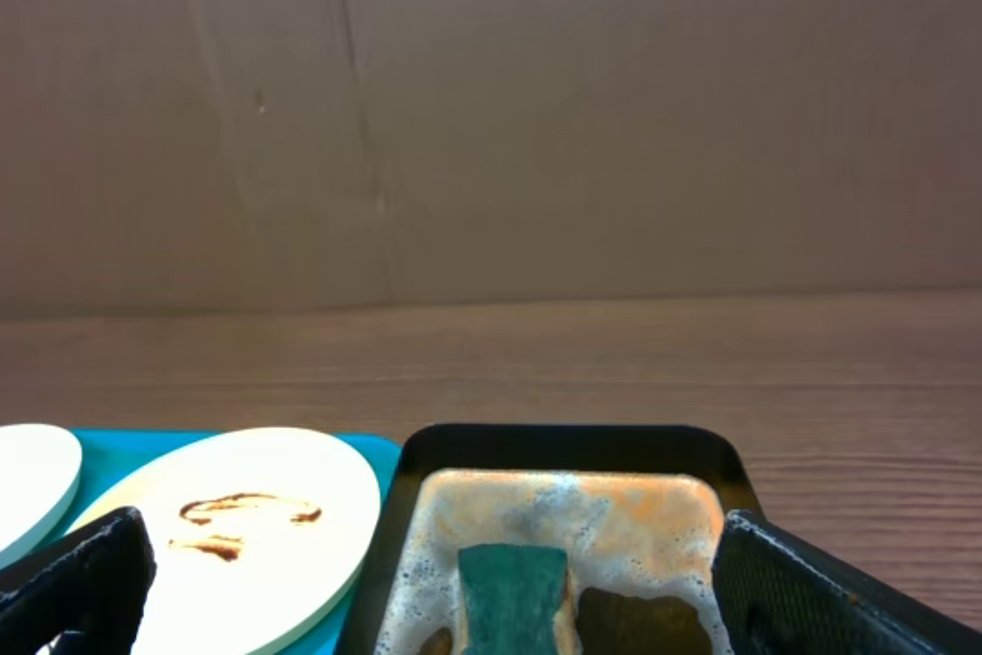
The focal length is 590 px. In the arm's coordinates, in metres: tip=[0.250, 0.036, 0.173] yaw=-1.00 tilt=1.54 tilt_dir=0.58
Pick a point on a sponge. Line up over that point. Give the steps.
Sponge: pixel (511, 592)
Going straight down, the gripper lands: below the image
Offset right in the image ≈ 0.019 m
Offset up in the image ≈ 0.116 m
Image right, in the arm's axes = (cos(yaw), sin(yaw)) = (cos(-1.00), sin(-1.00)) = (0.540, -0.841)
Image up, in the arm's axes = (-sin(yaw), cos(yaw)) = (0.841, 0.540)
Move = offset right × image right + offset up × image up = 0.019 × (0.540, -0.841) + 0.116 × (0.841, 0.540) = (0.108, 0.047) m
Target = tip + move = (0.250, 0.036) + (0.108, 0.047) = (0.358, 0.083) m
Distance to move = √(0.108² + 0.047²) = 0.118 m
Lined up before the move (within 0.02 m)? 0.118 ≥ 0.02, so no
